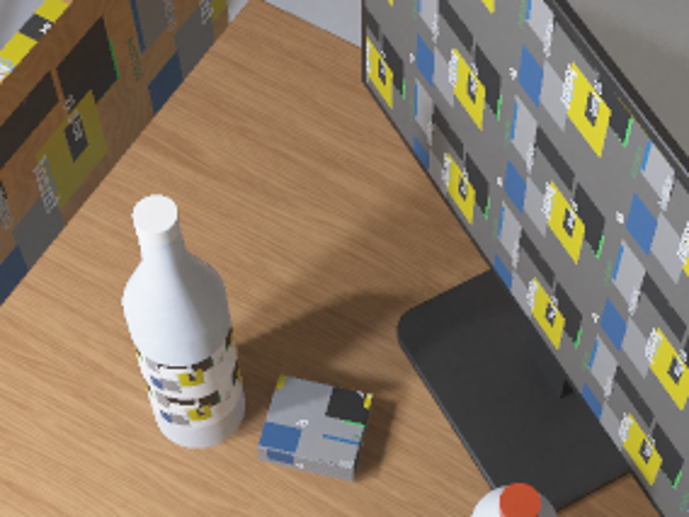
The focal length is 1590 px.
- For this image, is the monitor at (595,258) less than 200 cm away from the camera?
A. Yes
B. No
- A
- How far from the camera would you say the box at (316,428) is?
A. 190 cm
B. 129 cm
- B
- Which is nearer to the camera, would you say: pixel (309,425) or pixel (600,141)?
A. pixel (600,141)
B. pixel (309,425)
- A
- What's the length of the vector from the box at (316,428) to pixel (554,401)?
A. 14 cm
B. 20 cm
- B
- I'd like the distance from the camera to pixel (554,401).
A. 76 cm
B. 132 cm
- B
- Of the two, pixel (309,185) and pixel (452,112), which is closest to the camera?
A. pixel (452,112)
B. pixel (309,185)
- A
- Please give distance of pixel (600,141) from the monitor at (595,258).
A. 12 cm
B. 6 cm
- A
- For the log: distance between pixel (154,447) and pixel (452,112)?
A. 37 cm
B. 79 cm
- A
